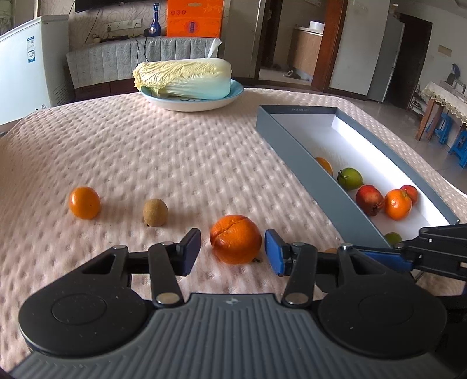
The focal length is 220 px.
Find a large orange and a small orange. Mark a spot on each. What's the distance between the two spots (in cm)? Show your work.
Large orange: at (236, 240), depth ≈ 13.9 cm
Small orange: at (84, 203), depth ≈ 16.4 cm
Gap across the image ≈ 13.7 cm
Depth gap = 16.4 - 13.9 = 2.5 cm
Distance = √(gap across the image² + depth gap²) = √(13.7² + 2.5²) = 13.9 cm
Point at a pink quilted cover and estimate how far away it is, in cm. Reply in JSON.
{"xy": [174, 152], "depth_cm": 27.1}
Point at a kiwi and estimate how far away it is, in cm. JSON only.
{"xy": [155, 212], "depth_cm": 17.3}
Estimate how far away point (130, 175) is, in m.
0.228
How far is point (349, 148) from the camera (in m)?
0.330
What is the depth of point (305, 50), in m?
2.669
